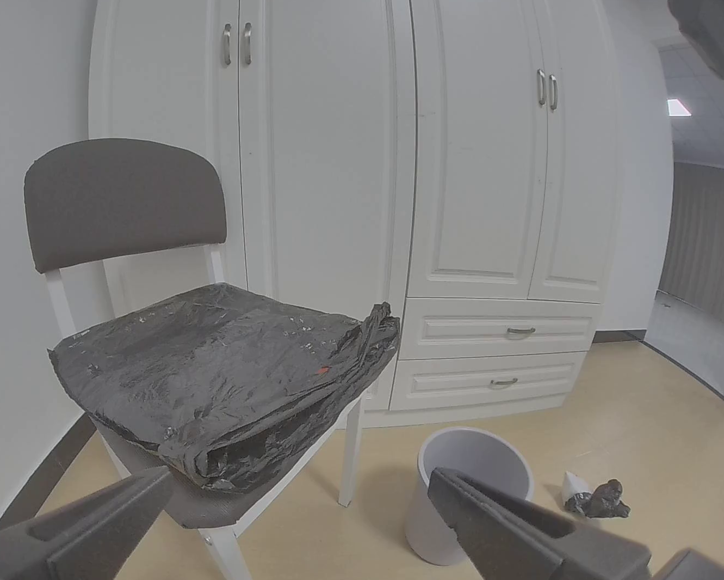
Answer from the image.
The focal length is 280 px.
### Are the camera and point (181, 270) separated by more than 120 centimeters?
Nope

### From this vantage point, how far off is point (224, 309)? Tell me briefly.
Around 44.8 centimeters.

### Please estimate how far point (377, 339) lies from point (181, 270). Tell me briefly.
Around 50.5 centimeters.

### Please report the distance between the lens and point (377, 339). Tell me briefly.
42.0 centimeters, roughly.

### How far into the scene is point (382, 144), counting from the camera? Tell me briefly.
About 63.1 centimeters from the camera.

